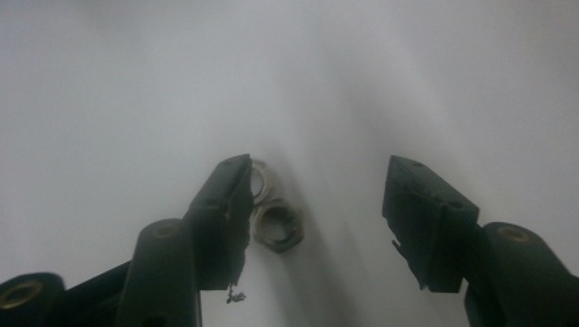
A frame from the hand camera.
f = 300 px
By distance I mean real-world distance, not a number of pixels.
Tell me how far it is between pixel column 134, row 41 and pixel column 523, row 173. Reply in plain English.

That's roughly 21.3 cm.

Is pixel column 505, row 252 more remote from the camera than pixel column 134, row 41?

No

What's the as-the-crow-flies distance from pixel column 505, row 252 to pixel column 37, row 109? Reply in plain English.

Roughly 20.2 cm.

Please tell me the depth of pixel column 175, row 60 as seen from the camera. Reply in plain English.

Roughly 15.9 cm from the viewpoint.

